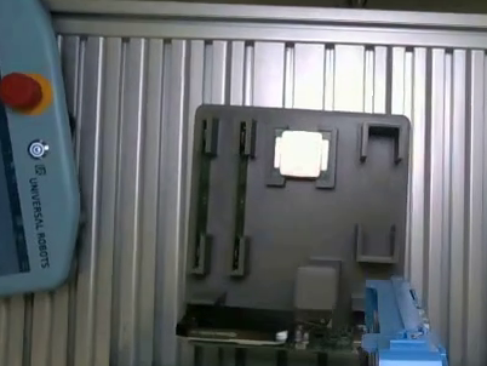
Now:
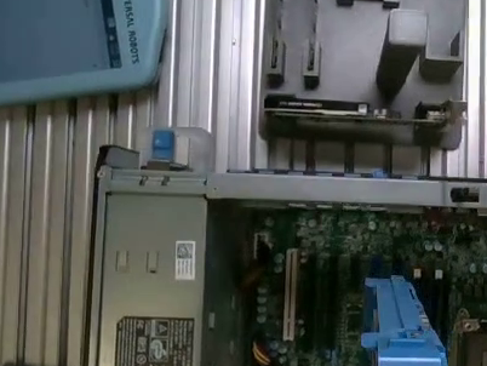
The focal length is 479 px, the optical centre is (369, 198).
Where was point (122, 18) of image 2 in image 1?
[31, 219]
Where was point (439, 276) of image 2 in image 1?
out of view
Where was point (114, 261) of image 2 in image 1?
out of view
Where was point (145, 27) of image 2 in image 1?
[56, 228]
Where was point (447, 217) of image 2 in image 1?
out of view
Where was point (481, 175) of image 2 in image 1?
out of view
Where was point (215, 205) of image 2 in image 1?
out of view
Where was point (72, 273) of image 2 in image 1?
out of view
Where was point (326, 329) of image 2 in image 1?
out of view
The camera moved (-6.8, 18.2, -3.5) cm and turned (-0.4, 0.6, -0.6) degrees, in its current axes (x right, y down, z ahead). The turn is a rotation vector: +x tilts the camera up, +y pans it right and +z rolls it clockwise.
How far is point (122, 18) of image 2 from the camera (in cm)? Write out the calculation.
In image 1: (31, 219)
Lens distortion: too large to triangulate
Depth by eye ≈ 44.6 cm
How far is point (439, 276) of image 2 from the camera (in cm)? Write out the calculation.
In image 1: out of view, so can't triangulate
Depth by eye ≈ 45.6 cm
